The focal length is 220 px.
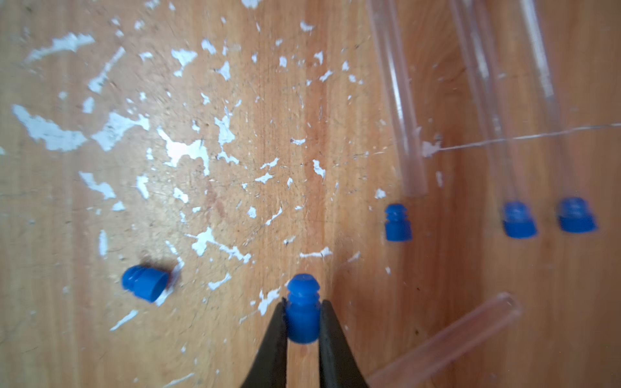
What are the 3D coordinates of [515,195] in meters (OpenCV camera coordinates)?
(0.154, 0.005, 0.157)

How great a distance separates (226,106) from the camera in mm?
132

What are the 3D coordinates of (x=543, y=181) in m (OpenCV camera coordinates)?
(0.176, -0.005, 0.159)

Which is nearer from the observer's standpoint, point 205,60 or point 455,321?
point 205,60

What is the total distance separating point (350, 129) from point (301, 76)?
4.3cm

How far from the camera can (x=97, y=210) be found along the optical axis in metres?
0.13

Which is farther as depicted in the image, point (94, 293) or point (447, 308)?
point (447, 308)

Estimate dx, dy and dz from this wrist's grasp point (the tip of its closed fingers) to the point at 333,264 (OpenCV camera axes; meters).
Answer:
(0.020, -0.003, 0.052)

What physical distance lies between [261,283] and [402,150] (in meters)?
0.12

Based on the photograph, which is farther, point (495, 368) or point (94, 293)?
point (495, 368)

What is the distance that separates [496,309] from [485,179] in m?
0.09

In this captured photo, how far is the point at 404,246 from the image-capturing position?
0.15 metres

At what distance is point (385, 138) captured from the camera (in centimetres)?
14.4

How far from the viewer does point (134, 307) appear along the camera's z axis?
13.7 cm

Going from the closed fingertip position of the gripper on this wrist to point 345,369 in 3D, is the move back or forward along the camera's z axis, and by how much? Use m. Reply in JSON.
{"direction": "back", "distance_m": 0.034}

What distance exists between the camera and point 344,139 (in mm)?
141

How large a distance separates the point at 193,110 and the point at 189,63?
0.99 inches

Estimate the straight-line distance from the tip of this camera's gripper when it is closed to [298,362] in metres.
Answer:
0.08

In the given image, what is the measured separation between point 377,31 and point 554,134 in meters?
0.15

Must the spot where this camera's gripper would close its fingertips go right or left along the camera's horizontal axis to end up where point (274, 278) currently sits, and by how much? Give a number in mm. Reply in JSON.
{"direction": "left", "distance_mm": 20}

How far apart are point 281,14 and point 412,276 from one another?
0.18m

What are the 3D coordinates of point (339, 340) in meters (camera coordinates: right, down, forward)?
(0.012, 0.046, 0.071)

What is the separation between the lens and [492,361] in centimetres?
16.8

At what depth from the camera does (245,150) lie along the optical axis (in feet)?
0.44

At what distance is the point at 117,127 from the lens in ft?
0.42
